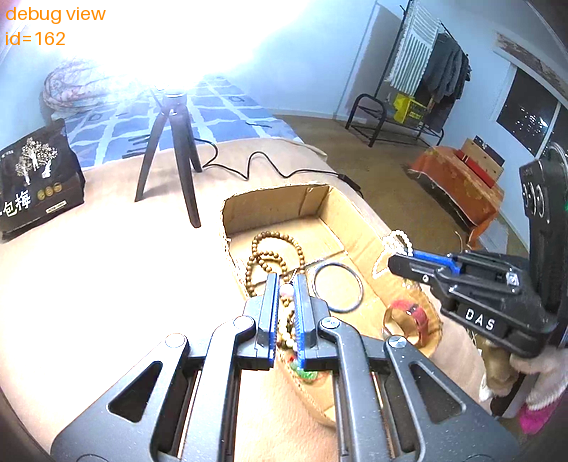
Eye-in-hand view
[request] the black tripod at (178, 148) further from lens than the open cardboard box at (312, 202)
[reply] No.
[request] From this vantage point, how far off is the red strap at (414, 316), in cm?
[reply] 18 centimeters.
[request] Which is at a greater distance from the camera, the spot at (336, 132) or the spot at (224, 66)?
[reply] The spot at (336, 132).
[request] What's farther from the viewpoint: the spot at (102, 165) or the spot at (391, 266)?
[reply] The spot at (102, 165).
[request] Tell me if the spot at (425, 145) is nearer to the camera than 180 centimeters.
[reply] No.
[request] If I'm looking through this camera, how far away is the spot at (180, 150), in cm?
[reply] 24 centimeters.
